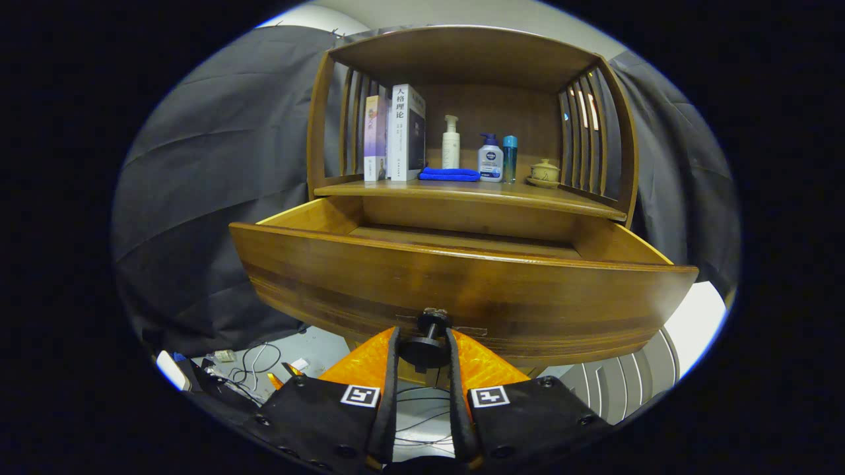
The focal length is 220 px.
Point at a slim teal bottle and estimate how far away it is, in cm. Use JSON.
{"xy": [509, 158], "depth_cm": 47.2}
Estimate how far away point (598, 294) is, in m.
0.118
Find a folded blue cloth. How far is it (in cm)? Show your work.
Position in the image: (449, 171)
Opposite edges: (419, 173), (480, 175)
Apparent span = sqrt((480 - 419)**2 + (175 - 173)**2) = 61 px
True span ~ 13.6 cm
Depth = focal length * true span / apparent span = 220 * 13.6 / 61 = 49.0 cm
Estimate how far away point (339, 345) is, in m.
0.920
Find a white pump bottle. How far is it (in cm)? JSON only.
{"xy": [451, 141], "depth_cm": 48.2}
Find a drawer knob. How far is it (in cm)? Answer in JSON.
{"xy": [426, 343], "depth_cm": 11.9}
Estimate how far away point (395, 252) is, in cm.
13.7
